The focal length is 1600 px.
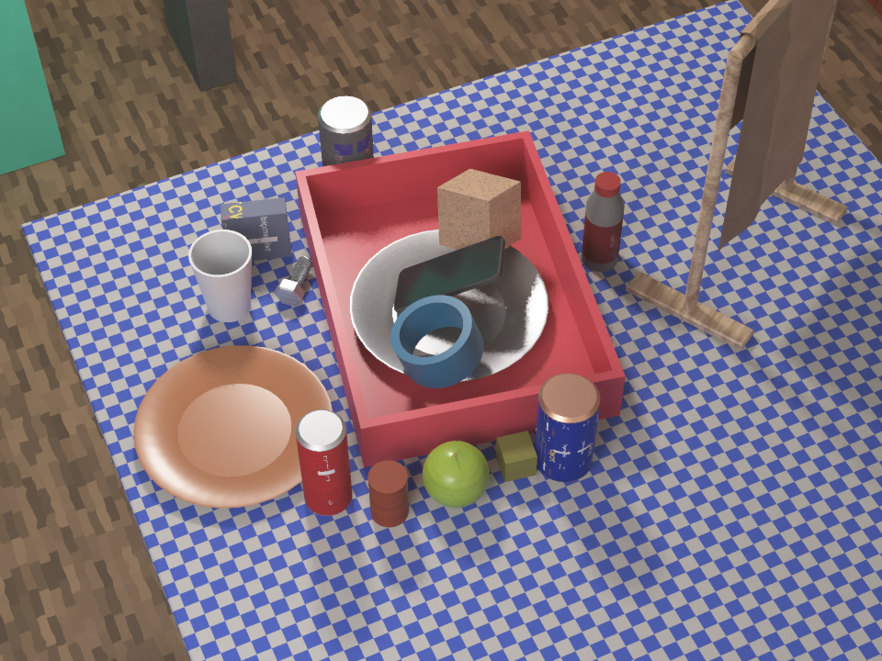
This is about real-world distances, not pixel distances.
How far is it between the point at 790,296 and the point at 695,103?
34.9cm

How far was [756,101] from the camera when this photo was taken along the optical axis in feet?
5.58

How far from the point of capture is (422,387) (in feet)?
6.09

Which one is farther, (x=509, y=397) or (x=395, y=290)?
(x=395, y=290)

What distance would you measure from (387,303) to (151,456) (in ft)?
1.12

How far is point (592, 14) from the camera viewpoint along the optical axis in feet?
11.07

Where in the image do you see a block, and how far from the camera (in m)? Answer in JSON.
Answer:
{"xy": [516, 456], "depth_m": 1.754}

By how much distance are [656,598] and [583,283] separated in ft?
1.26

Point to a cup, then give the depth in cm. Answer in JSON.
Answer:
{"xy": [223, 273], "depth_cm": 192.9}

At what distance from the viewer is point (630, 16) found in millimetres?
3369

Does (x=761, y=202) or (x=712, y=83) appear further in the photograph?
(x=712, y=83)

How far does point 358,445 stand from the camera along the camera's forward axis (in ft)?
5.92

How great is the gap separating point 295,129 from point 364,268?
4.197ft

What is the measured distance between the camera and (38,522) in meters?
2.60

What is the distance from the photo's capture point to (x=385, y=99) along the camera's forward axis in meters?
3.22

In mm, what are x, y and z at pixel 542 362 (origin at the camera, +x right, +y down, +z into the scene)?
(119, 37, 1877)

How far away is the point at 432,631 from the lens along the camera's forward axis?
166.2 cm

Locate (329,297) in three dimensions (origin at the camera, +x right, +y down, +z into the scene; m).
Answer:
(-0.129, -0.038, 1.847)

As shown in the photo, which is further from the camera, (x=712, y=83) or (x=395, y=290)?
(x=712, y=83)
